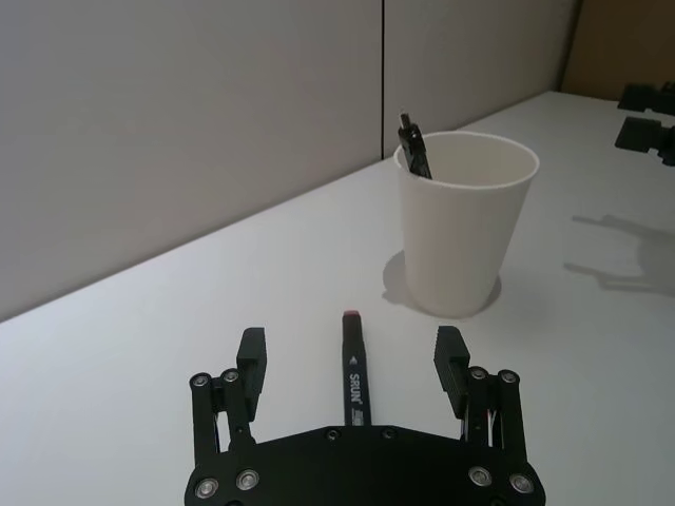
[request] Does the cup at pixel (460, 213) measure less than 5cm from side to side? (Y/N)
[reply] N
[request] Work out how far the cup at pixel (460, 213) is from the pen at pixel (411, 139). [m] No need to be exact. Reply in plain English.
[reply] Going straight from the cup at pixel (460, 213) to the pen at pixel (411, 139) covers 0.05m.
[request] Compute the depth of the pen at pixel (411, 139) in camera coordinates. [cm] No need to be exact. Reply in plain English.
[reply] Measured from the camera, the pen at pixel (411, 139) is 22cm away.
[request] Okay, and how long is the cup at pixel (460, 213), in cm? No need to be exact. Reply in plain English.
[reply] Judging from the image, the cup at pixel (460, 213) is about 13cm long.
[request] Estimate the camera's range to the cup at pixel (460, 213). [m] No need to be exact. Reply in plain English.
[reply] In this image, the depth of the cup at pixel (460, 213) is roughly 0.24m.
